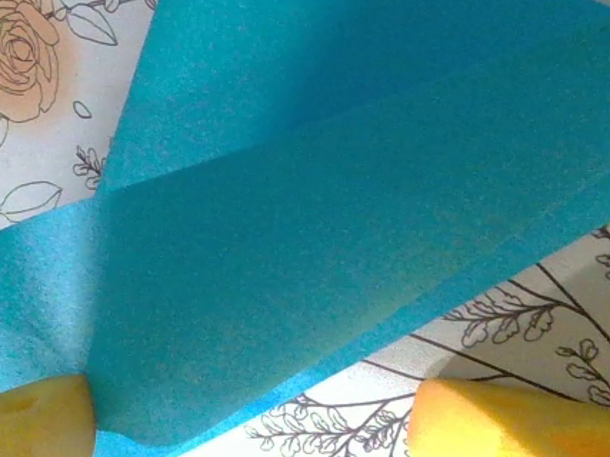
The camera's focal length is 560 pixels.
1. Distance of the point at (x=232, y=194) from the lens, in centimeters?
8.3 cm
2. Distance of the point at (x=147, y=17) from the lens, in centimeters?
9.0 cm
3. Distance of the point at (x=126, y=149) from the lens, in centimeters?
9.6 cm
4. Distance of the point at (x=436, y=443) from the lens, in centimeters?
9.5 cm
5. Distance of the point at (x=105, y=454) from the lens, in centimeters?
11.1 cm
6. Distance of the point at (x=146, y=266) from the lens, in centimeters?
9.0 cm
